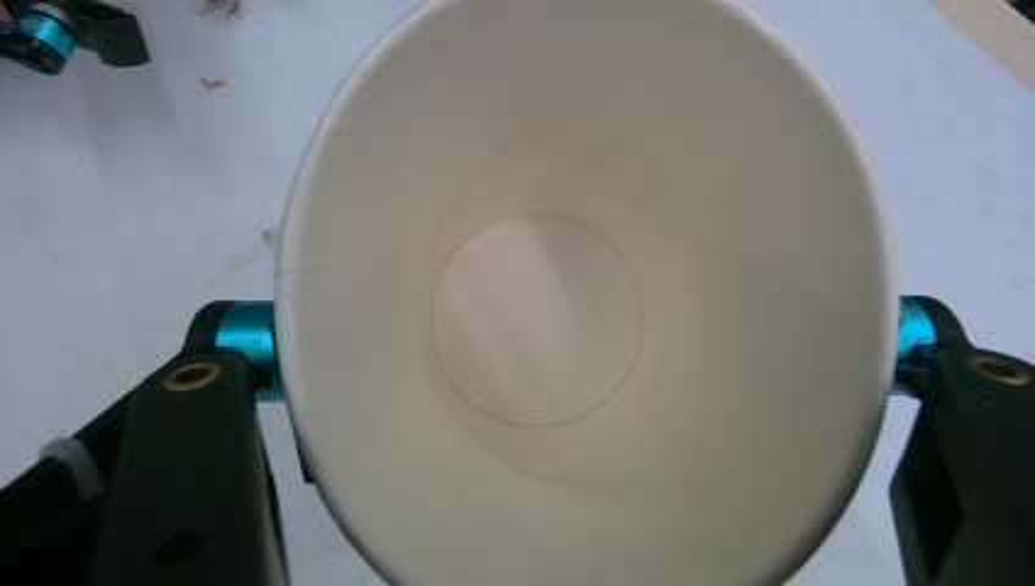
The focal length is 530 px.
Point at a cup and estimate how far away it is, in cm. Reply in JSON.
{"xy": [587, 303], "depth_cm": 11.4}
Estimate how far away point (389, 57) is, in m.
0.07
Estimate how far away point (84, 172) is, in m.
0.23
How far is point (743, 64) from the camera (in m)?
0.08
